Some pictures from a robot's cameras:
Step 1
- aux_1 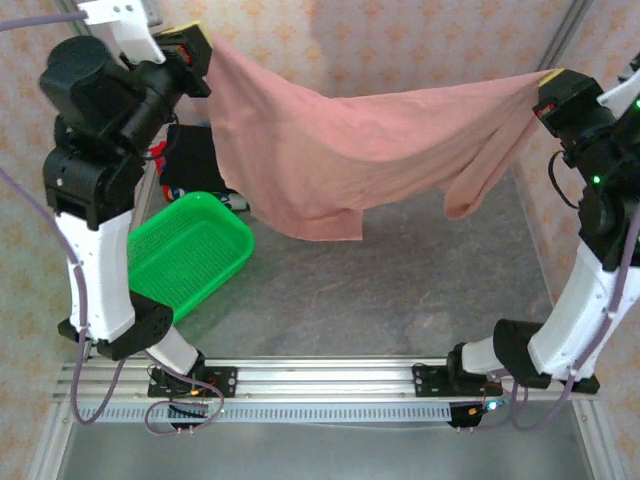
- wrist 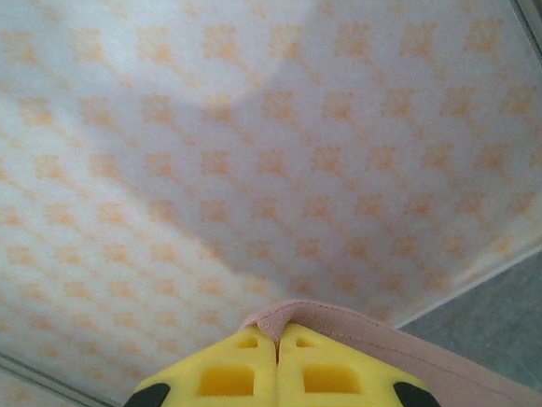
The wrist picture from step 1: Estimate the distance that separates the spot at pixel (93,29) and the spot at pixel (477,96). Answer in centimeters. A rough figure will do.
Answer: Roughly 58cm.
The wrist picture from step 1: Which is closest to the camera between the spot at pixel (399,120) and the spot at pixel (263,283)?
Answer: The spot at pixel (399,120).
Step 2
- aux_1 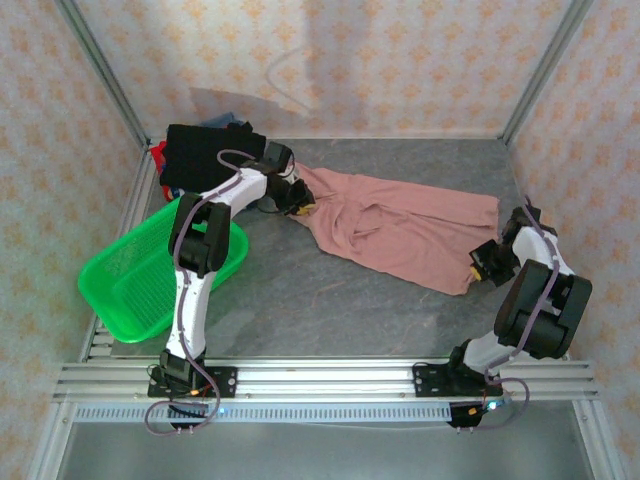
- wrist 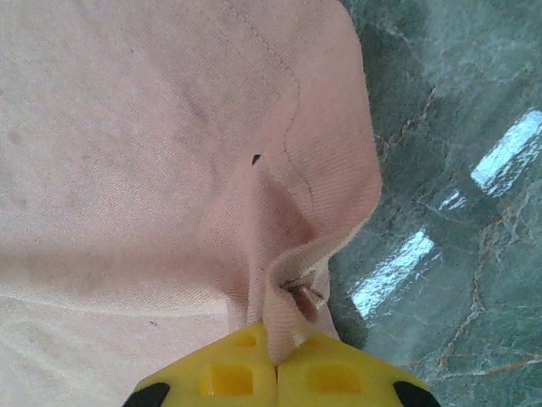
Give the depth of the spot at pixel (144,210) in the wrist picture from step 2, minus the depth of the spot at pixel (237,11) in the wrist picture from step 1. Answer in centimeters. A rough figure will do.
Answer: -38cm.
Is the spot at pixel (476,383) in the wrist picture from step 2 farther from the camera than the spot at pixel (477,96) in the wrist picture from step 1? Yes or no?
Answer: No.
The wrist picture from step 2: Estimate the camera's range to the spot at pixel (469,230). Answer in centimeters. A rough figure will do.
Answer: Roughly 10cm.
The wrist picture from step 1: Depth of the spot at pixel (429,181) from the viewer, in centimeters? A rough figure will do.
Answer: Roughly 63cm.
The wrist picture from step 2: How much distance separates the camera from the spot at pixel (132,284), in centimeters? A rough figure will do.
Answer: Roughly 13cm.
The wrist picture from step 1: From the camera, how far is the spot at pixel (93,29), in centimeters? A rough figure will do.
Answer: Roughly 51cm.
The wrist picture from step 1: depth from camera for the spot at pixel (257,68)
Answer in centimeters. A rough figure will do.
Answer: Roughly 54cm.
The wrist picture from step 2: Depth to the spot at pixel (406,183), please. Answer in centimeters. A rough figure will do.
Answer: Roughly 10cm.
